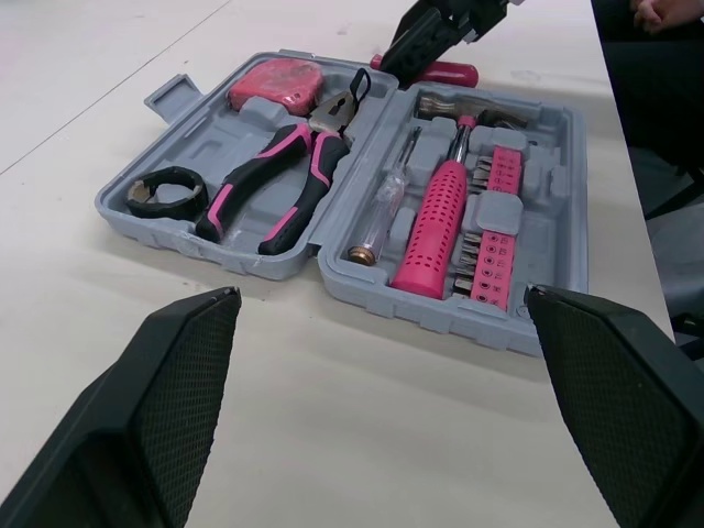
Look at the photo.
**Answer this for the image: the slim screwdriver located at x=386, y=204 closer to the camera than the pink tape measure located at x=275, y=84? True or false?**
true

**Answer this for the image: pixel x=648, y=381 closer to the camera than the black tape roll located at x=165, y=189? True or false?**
true

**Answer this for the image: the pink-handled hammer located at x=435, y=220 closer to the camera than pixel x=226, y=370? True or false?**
false

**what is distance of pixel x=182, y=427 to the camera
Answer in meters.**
Roughly 0.07 meters.

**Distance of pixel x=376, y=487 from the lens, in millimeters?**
It's about 159 millimeters away.

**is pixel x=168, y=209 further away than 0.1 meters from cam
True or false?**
true

